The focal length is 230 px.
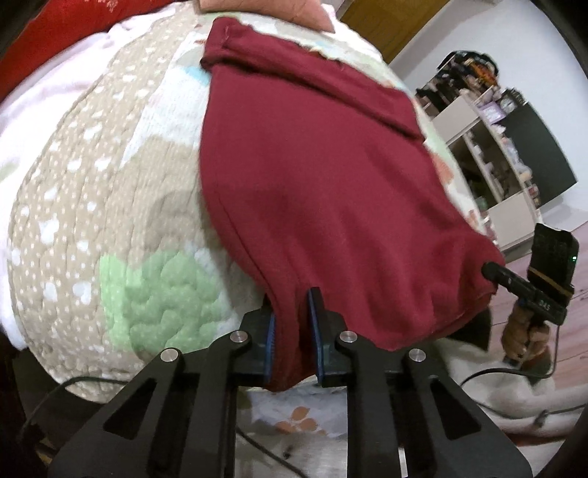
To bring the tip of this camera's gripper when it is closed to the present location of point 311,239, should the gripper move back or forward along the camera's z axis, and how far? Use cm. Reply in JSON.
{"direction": "forward", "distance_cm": 2.6}

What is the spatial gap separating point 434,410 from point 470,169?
1.992 m

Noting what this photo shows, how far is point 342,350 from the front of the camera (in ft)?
0.239

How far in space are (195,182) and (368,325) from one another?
0.165m

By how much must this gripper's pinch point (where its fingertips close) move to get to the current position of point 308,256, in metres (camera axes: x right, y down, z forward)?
(0.012, -0.024, 0.022)

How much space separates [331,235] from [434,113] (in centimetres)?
247.3

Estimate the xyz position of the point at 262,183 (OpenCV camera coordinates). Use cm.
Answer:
(-2.0, -4.2, 15.9)

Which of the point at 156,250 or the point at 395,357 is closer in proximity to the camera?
the point at 395,357

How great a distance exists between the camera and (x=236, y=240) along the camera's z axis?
0.417ft

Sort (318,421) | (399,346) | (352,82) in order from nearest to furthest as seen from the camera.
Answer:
(399,346)
(318,421)
(352,82)

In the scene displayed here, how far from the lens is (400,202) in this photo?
0.751 ft

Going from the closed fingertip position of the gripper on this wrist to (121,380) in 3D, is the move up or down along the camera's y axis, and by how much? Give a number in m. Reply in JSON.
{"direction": "down", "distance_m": 0.047}

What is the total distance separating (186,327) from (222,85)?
0.736 ft

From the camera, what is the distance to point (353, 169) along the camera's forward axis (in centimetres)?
21.2

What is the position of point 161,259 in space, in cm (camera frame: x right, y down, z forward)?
(-7.9, 1.1, 12.2)

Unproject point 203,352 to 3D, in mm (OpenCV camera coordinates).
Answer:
(-33, 41, 73)

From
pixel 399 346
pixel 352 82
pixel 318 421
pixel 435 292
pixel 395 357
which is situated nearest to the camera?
pixel 395 357

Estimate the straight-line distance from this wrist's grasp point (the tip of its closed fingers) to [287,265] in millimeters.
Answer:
21

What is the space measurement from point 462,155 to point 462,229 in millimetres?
1766

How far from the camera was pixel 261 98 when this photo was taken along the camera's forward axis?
0.199 metres

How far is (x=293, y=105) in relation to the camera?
0.214 meters

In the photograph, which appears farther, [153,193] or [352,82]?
[352,82]

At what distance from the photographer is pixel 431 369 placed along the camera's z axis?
0.057m

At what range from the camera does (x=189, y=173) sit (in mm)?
149

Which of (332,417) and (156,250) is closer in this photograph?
(156,250)

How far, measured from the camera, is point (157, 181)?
137 millimetres

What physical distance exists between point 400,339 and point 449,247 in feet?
0.423
